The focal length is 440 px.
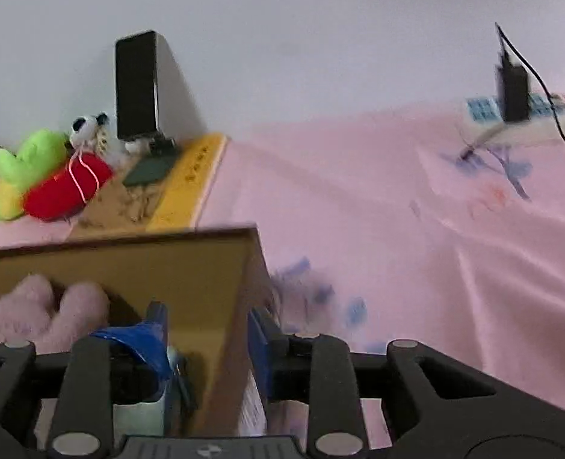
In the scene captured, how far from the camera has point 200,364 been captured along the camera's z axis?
35.5cm

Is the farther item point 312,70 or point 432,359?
point 312,70

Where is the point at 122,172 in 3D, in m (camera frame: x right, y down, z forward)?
(-0.248, -0.088, 0.665)

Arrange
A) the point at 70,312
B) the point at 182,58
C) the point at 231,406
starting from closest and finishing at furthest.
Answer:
the point at 231,406 → the point at 70,312 → the point at 182,58

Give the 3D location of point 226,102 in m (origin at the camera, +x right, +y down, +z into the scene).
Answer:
(-0.084, -0.197, 0.676)

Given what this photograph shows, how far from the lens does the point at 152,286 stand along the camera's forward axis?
1.165 feet

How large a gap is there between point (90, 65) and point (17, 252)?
0.420m

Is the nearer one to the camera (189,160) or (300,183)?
(300,183)

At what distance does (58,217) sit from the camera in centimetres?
62.6

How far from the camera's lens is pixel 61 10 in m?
0.593

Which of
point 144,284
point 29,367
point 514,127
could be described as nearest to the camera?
point 29,367

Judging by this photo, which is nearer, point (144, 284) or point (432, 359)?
point (432, 359)

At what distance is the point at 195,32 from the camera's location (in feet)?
2.002

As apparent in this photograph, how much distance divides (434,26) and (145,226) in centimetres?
48.2

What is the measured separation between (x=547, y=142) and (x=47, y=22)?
770 mm

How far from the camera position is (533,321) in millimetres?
316

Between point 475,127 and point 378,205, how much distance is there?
0.612 feet

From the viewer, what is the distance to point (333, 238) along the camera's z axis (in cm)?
45.6

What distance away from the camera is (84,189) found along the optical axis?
63.1 cm

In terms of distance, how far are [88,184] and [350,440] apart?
65.9cm

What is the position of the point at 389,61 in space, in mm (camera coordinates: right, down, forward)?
(162, -239, 608)

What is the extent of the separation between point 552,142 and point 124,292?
536mm

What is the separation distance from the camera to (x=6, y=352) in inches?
2.94
